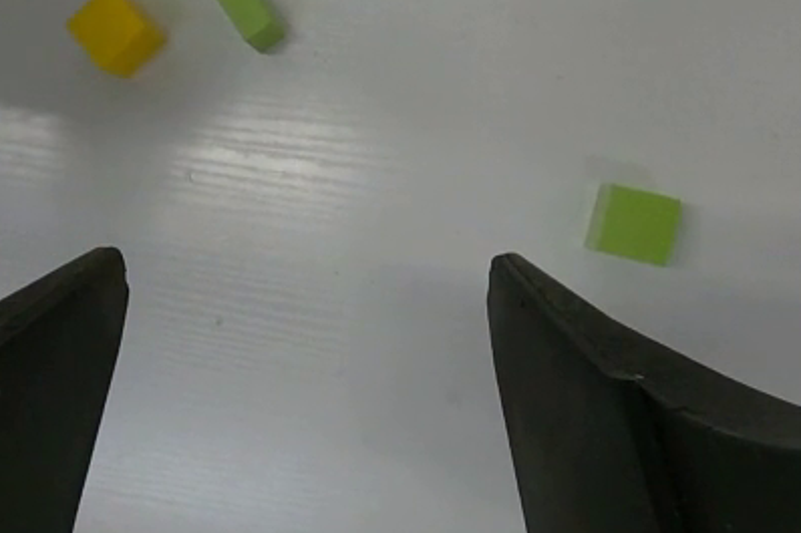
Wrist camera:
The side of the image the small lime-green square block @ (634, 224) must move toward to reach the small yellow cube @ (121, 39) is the left.
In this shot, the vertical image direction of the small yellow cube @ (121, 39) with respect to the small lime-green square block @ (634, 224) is up.
